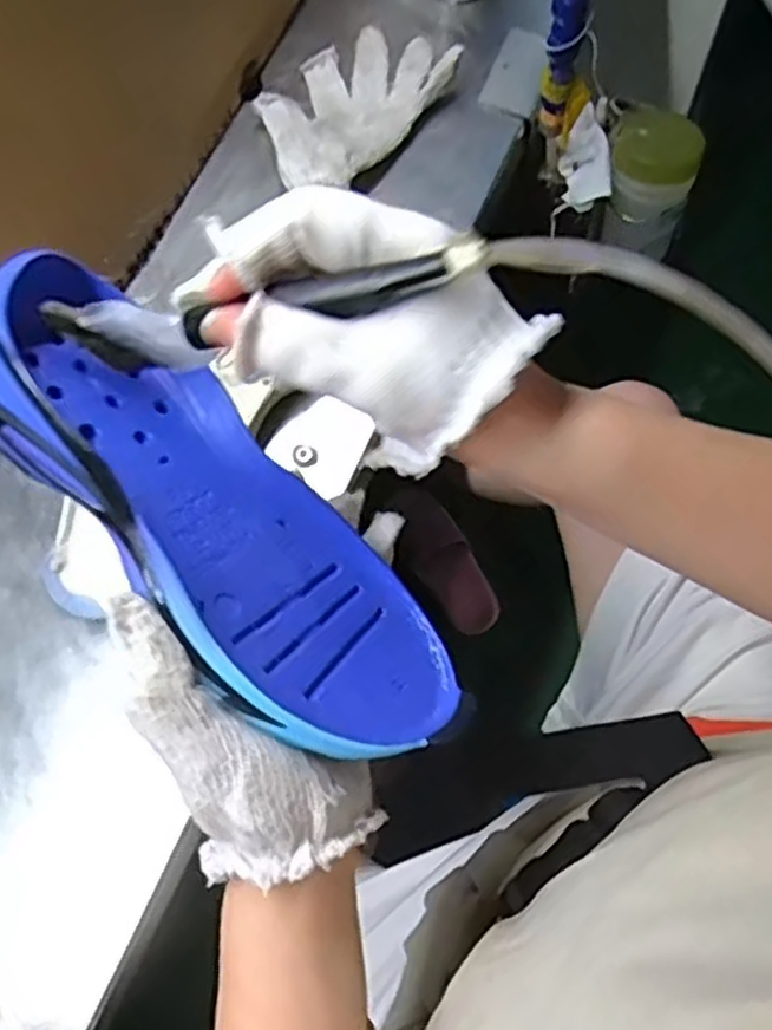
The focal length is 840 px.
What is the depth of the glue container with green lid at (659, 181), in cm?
76.8
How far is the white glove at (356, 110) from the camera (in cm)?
65.3
